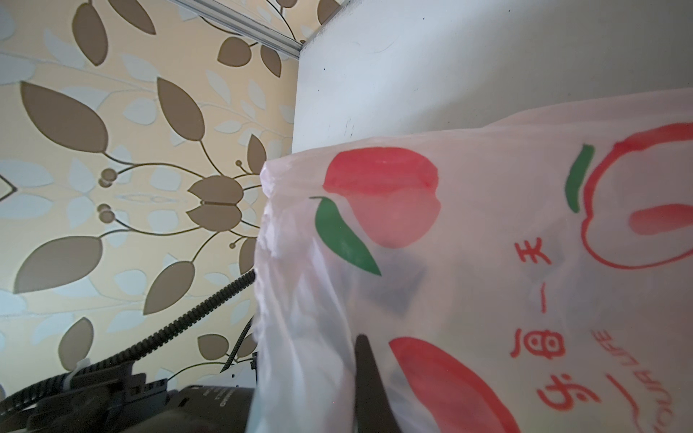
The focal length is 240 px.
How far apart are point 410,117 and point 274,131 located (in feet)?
1.91

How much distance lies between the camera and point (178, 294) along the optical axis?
27.60 inches

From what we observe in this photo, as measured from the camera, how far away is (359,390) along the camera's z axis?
0.07m

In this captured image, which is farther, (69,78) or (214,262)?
(214,262)

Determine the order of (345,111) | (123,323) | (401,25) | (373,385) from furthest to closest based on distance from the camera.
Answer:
(123,323) → (345,111) → (401,25) → (373,385)

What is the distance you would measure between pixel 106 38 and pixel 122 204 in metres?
0.36

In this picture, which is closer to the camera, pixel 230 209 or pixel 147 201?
pixel 147 201

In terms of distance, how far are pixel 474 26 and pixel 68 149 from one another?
2.695 feet

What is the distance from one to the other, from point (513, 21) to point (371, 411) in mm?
337

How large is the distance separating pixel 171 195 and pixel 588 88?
2.721 feet

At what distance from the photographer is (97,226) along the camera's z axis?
0.59 m

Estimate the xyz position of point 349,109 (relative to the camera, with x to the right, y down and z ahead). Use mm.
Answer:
(-1, -190, 475)

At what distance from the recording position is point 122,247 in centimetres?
61.8

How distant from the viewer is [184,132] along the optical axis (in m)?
0.66

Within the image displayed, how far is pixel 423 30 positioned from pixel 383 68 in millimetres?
80

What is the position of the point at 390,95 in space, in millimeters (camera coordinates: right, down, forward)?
(64, -174, 384)

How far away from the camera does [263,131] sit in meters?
0.79

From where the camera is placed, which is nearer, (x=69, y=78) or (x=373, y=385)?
(x=373, y=385)

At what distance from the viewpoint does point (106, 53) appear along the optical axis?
1.831ft

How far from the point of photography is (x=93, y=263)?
0.59m

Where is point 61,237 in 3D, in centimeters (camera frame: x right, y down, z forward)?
(-66.1, 5.1, 55.5)

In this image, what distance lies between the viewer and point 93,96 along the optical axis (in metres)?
0.56

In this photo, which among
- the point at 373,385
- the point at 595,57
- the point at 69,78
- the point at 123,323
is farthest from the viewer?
the point at 123,323
